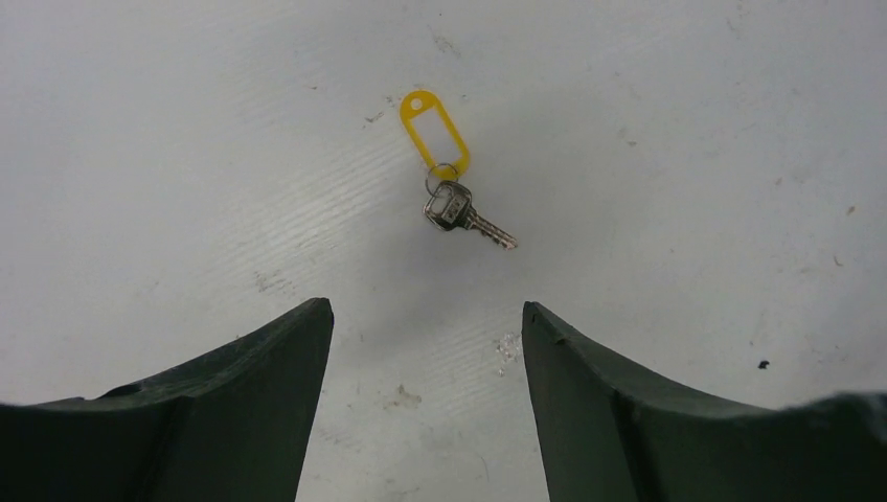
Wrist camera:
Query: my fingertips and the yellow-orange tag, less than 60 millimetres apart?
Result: no
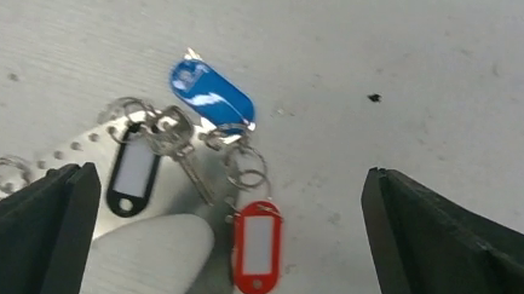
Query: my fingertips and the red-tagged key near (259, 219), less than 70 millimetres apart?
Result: no
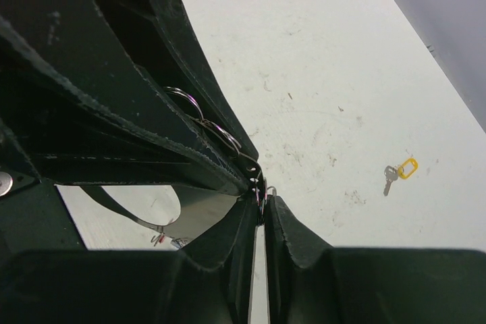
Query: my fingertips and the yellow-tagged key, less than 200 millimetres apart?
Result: no
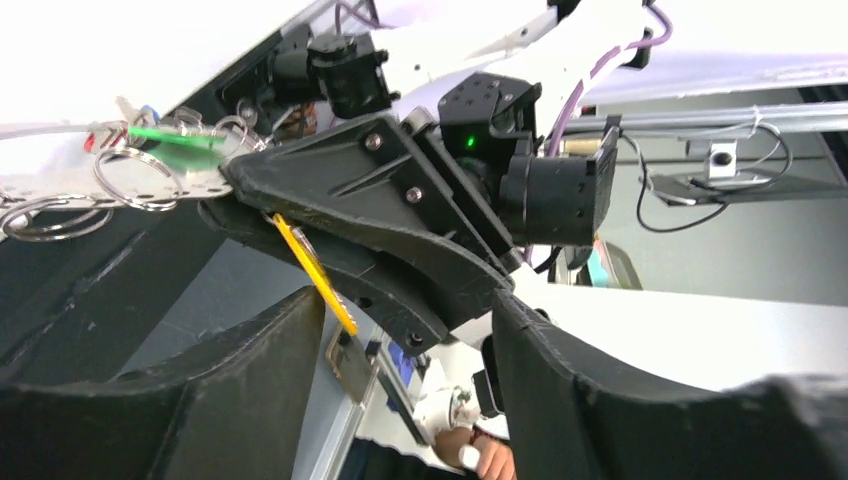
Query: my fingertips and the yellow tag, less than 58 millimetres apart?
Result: yes
